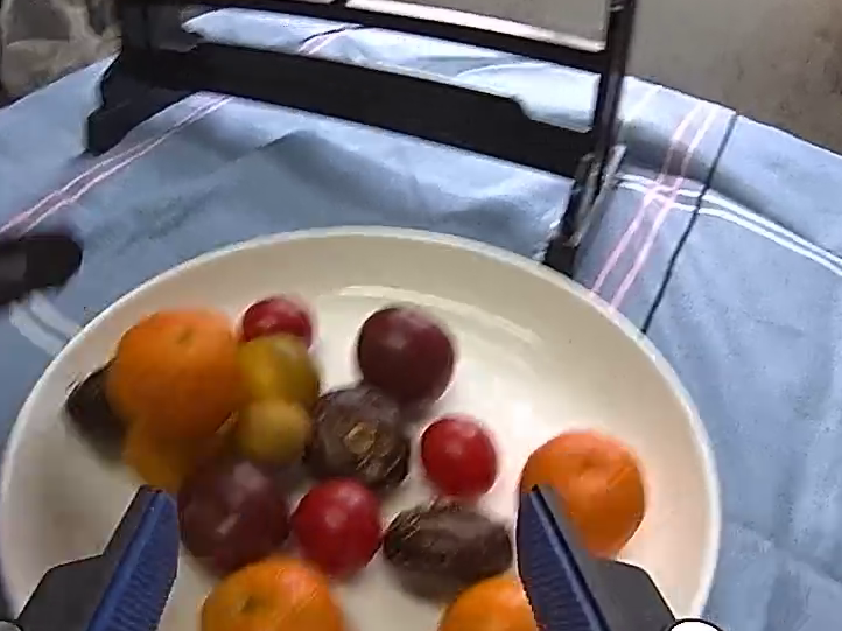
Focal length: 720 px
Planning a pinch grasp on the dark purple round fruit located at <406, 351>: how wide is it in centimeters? 4.0 centimetres.
